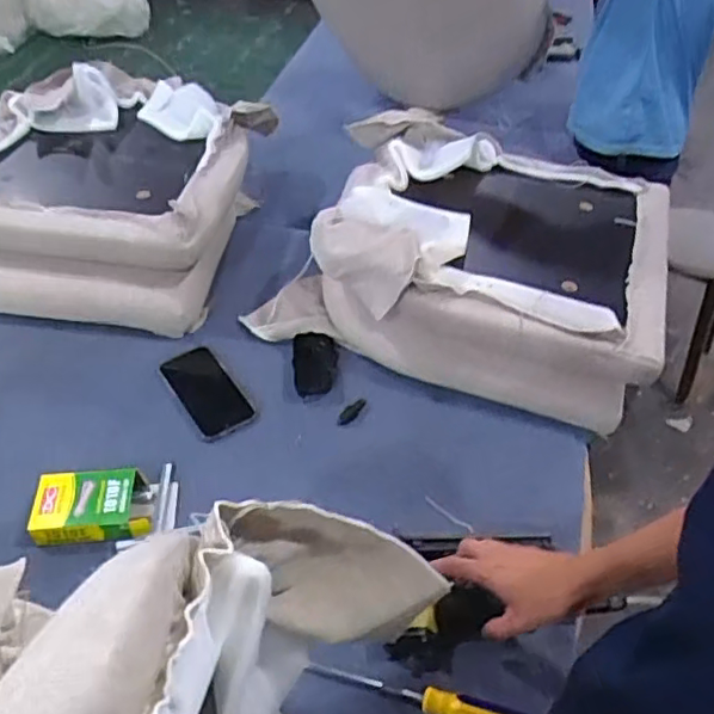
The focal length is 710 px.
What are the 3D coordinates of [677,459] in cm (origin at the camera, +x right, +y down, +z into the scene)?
(80.6, 25.7, 179.1)

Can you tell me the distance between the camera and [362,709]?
0.68 meters

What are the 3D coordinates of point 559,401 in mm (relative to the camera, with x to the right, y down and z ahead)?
(260, 58, 916)

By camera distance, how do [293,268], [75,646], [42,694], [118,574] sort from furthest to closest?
[293,268] → [118,574] → [75,646] → [42,694]

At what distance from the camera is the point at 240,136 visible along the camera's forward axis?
1.17 m

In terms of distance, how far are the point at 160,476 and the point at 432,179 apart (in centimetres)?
56.0

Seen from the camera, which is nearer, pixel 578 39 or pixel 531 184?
pixel 531 184

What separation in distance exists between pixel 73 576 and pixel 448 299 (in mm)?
539

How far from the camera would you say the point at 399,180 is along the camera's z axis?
3.462ft

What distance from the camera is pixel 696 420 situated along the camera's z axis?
183.8 cm

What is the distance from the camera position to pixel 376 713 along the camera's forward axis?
68.2cm

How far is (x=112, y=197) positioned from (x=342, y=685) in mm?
838

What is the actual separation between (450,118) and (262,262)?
59.3 centimetres

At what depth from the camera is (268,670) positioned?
0.52 meters

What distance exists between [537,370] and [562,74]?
102.0 cm

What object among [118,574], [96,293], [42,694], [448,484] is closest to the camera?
[42,694]

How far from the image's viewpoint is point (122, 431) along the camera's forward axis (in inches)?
36.61

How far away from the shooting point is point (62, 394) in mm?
969

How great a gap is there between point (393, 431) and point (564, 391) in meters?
0.22

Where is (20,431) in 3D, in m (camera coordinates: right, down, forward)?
(-0.436, 0.097, 0.924)

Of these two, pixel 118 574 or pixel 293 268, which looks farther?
pixel 293 268

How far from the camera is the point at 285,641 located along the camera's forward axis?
524 mm
